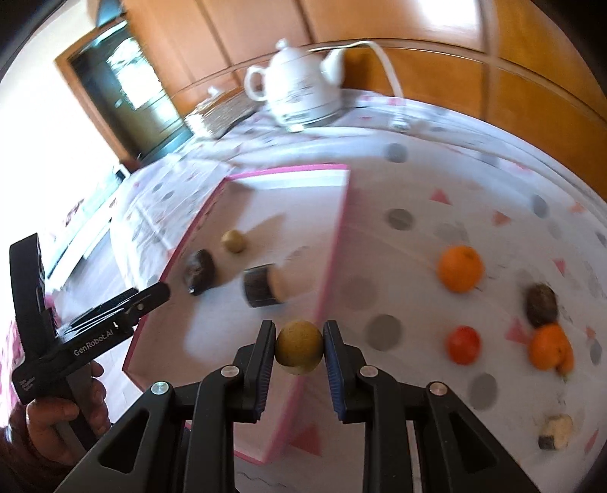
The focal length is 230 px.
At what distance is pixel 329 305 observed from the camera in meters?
0.195

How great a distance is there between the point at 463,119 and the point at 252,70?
425mm

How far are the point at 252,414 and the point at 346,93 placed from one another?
552 mm

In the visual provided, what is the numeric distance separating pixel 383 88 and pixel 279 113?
22.3 cm

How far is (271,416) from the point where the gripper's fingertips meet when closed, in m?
0.087

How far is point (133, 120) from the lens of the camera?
8.341ft

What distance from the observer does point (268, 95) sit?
372mm

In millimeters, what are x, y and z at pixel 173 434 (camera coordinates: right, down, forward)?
(-40, 55, 52)

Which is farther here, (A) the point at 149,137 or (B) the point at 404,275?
(A) the point at 149,137

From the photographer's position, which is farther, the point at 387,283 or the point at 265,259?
the point at 265,259

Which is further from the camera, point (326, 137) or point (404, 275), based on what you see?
point (326, 137)

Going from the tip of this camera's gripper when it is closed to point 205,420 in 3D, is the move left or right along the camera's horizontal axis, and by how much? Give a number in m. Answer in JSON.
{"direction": "left", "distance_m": 0.028}

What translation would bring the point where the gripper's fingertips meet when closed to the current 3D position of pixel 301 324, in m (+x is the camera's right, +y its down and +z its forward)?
(0.001, -0.006, -0.013)

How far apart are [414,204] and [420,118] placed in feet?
0.812

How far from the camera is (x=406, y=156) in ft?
0.861

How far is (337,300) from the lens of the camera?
0.642 feet

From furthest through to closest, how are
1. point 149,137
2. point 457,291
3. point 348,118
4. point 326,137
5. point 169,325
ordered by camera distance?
point 149,137 > point 348,118 > point 326,137 > point 169,325 > point 457,291

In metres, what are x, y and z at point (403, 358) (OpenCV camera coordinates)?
(0.080, 0.071, 0.154)

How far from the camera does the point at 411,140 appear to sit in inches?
10.03

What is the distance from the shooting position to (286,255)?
0.773 feet

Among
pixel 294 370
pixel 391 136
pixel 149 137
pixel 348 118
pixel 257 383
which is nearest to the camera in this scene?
pixel 257 383

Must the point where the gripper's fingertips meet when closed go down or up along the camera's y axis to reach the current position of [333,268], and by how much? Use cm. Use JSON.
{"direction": "up", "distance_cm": 3.3}

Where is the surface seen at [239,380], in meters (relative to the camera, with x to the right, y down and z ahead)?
(-0.021, 0.041, 0.074)

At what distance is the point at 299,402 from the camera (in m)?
0.156

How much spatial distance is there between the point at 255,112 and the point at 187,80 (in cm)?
64.7

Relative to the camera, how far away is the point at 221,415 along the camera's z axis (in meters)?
0.056
